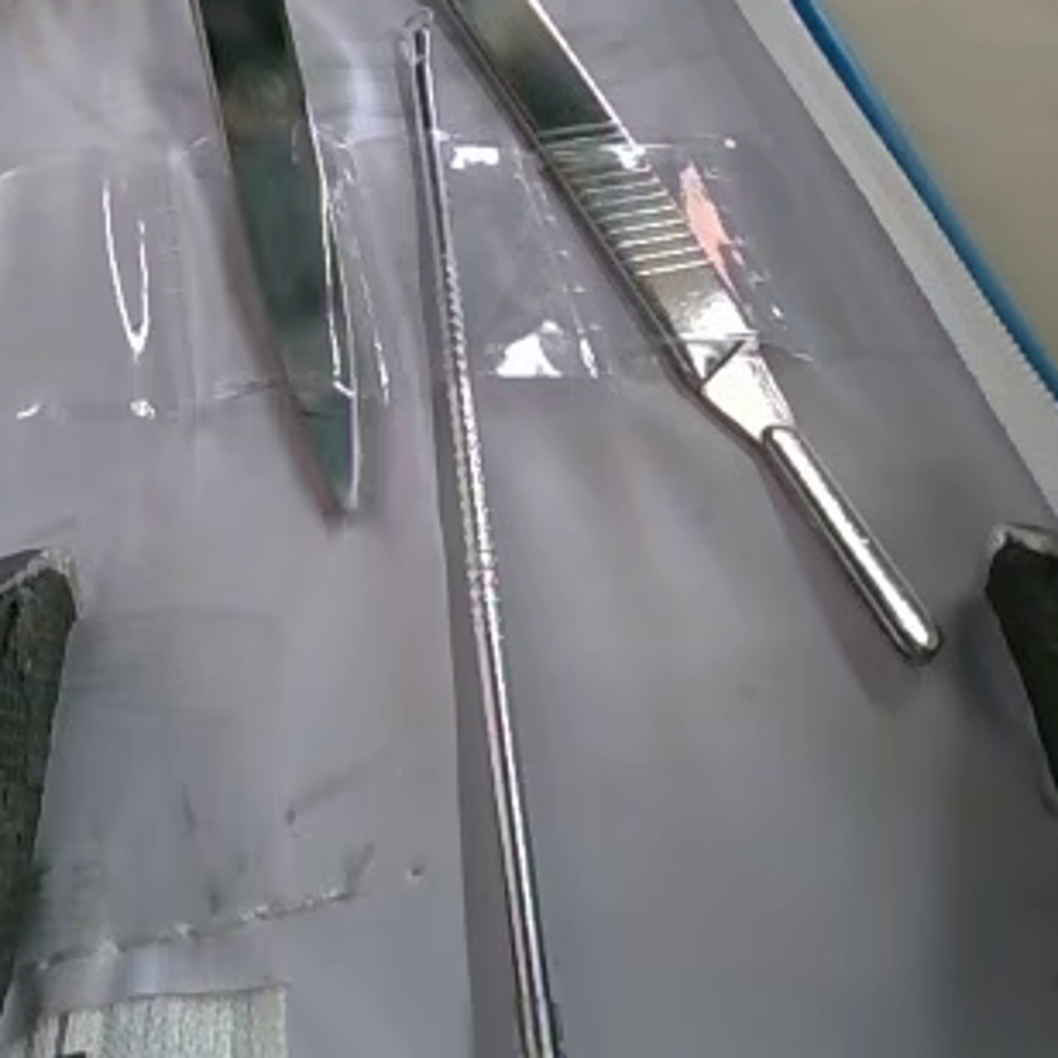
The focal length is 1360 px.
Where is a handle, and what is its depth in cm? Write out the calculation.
Location: (839, 523)
Edge pixels: (773, 427), (929, 657)
Apparent size = sqrt((929 - 773)^2 + (657 - 427)^2) = 278 px
True size: about 2.2 cm
Depth = focal length * true size / apparent size = 1360 * 2.2 / 278 = 10.8 cm
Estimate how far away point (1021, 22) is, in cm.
16.0
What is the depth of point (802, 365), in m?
0.116
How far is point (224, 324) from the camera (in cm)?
12.1
